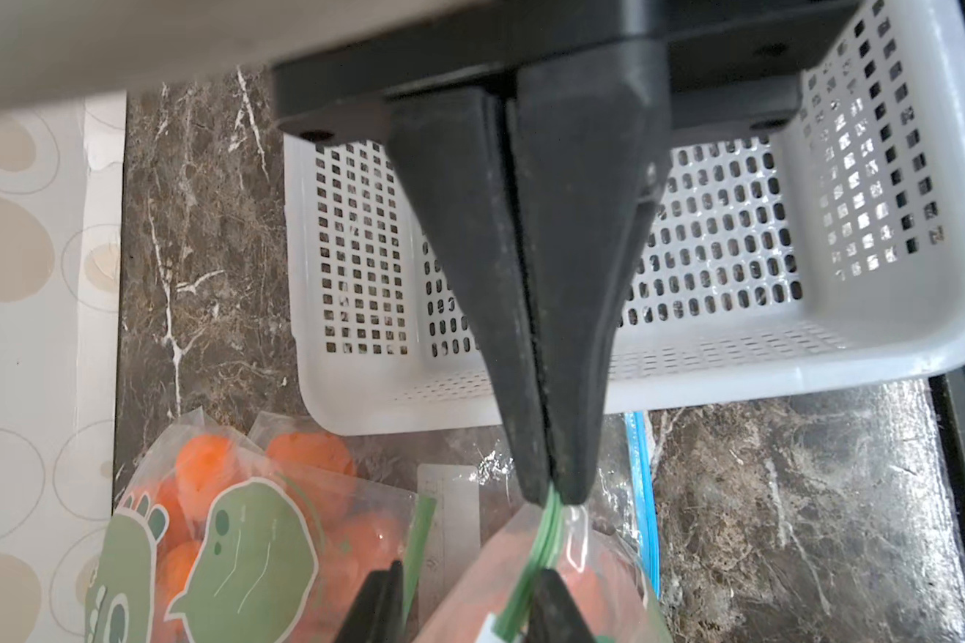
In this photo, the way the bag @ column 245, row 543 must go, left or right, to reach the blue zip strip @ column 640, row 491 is right.
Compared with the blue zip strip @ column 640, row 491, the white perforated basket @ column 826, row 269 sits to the right in the photo.
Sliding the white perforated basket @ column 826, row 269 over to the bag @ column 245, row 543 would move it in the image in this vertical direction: down.
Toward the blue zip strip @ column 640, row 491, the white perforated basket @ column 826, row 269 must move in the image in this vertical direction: down.
